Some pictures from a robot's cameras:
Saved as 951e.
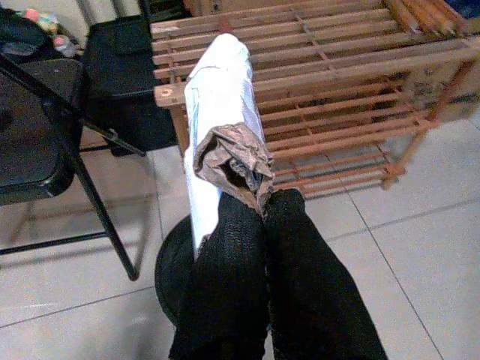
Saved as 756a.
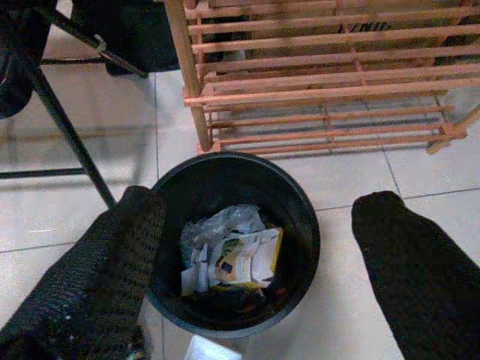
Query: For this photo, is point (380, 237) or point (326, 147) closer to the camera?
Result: Point (380, 237).
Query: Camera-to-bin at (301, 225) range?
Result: 44.8 centimetres.
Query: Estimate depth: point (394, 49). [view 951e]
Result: 56.1 centimetres.
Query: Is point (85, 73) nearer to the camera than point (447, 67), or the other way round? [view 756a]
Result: Point (447, 67).
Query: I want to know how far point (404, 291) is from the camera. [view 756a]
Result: 7.1 centimetres.
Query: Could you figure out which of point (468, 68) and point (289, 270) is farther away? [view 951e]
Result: Point (468, 68).
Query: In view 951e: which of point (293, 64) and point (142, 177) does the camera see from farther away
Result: Point (142, 177).
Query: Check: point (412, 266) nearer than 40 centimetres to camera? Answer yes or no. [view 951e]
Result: No.
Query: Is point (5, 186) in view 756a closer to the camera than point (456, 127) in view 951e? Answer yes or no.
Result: Yes.
